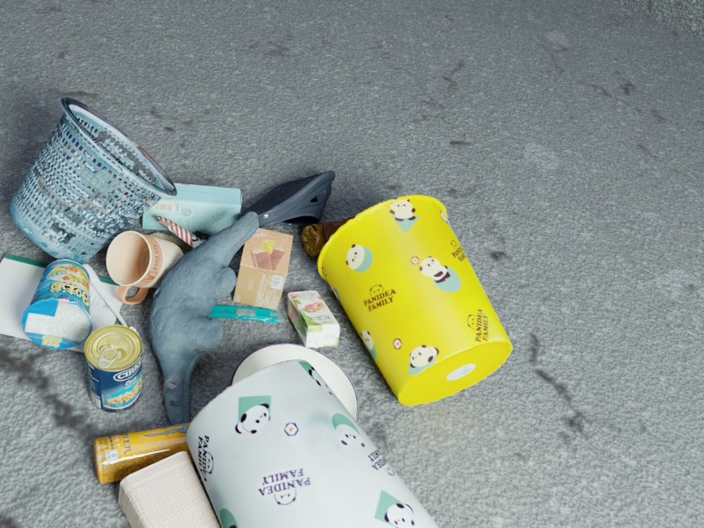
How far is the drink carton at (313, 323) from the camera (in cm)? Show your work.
Edge pixels: (297, 291), (328, 347)
Real size parallel to the image plane ≈ 10.1 cm
Size in pixels = √((328 - 297)² + (347 - 291)²) = 64 px
Focal length ≈ 670 px
Distance from the camera = focal length × real size / size in pixels = 670 × 10.1 / 64 = 105.7 cm
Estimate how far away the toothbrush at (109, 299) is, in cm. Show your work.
Edge pixels: (82, 265), (136, 332)
Real size parallel to the image plane ≈ 13.6 cm
Size in pixels = √((136 - 82)² + (332 - 265)²) = 86 px
Distance from the camera = focal length × real size / size in pixels = 670 × 13.6 / 86 = 106.0 cm
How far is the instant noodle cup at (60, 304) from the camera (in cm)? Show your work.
Edge pixels: (57, 259), (57, 349)
Real size parallel to the image plane ≈ 13.3 cm
Size in pixels = 349 - 259 = 90 px
Distance from the camera = focal length × real size / size in pixels = 670 × 13.3 / 90 = 99.0 cm
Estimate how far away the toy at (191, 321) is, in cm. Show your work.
Edge pixels: (249, 210), (181, 423)
Real size parallel to the image plane ≈ 33.6 cm
Size in pixels = √((249 - 181)² + (423 - 210)²) = 224 px
Distance from the camera = focal length × real size / size in pixels = 670 × 33.6 / 224 = 100.5 cm
